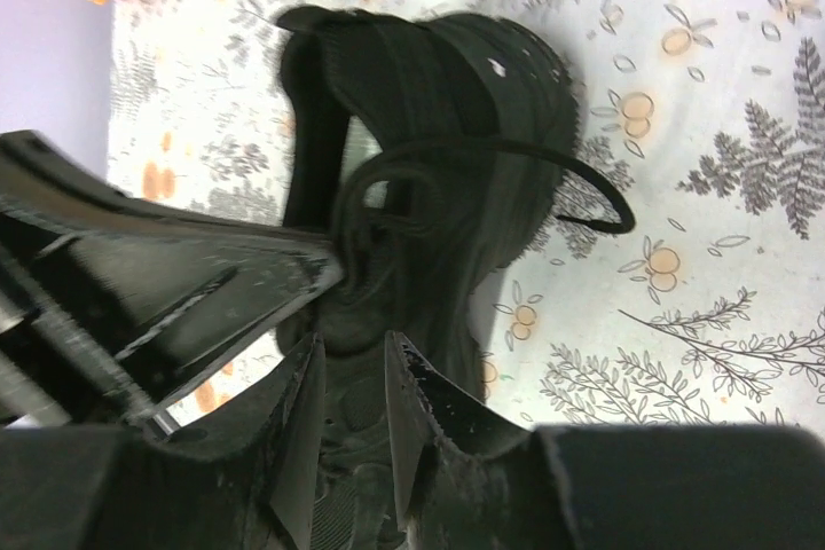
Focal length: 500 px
How far ahead of the fingertips is the shoe near (450, 83), measured along the gripper's pointing direction in cm? Return JSON. -> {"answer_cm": 7.4}
If I wanted my jaws lined up with the shoe near (450, 83), how far would I slide sideways in cm? Return JSON. Positive means left. -> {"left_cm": -3.2}
